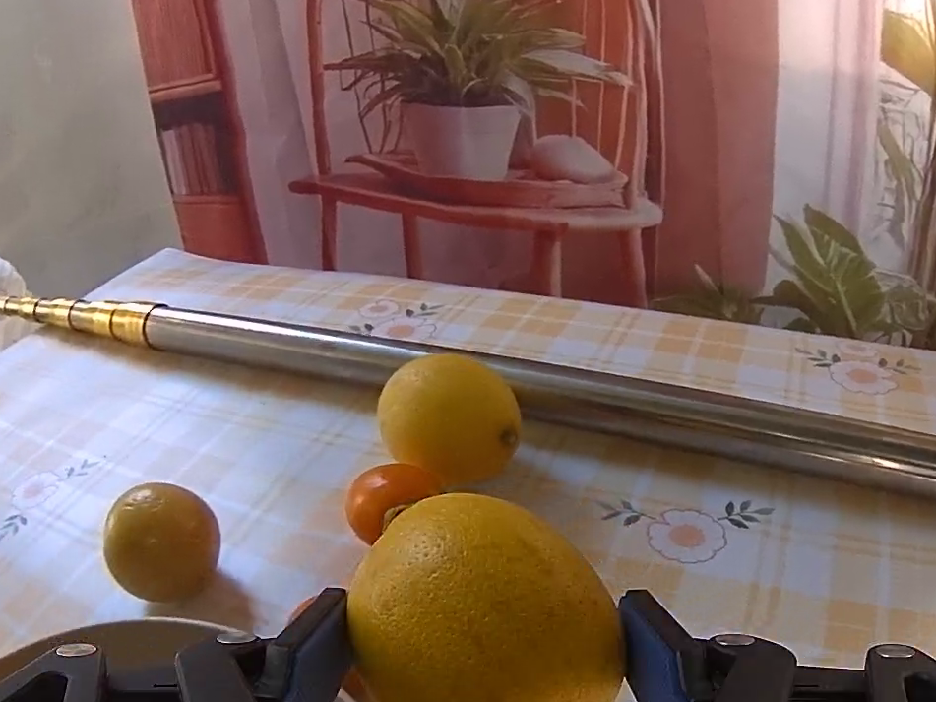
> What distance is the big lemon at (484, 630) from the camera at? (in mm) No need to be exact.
The range from the camera to the big lemon at (484, 630) is 105 millimeters.
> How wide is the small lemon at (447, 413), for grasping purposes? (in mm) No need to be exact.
From the image, the width of the small lemon at (447, 413) is estimated at 59 millimeters.
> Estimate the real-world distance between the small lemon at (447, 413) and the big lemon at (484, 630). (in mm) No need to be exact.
The vector from the small lemon at (447, 413) to the big lemon at (484, 630) has a length of 189 millimeters.
